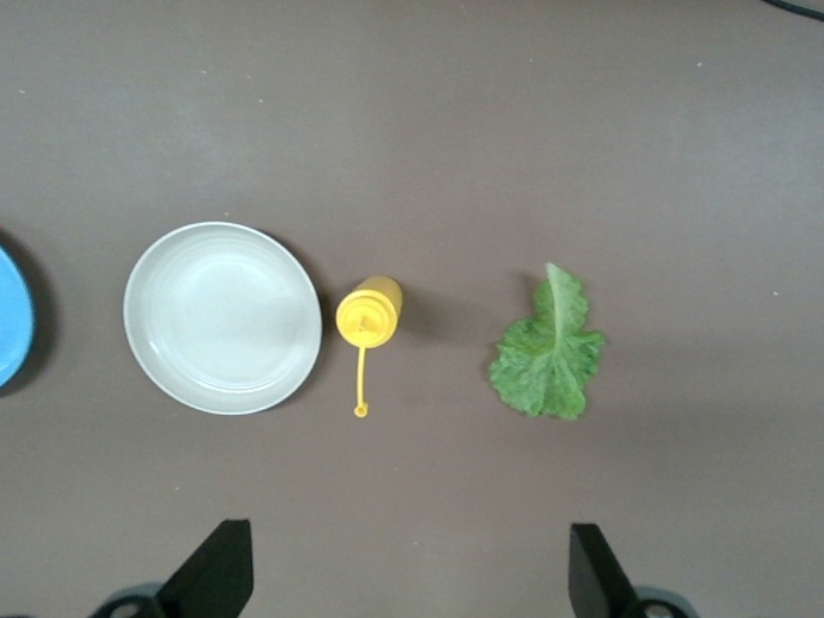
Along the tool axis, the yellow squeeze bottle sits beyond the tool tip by 26 centimetres.
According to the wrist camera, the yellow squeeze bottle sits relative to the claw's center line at 5 centimetres up.
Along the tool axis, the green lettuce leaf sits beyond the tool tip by 41 centimetres.
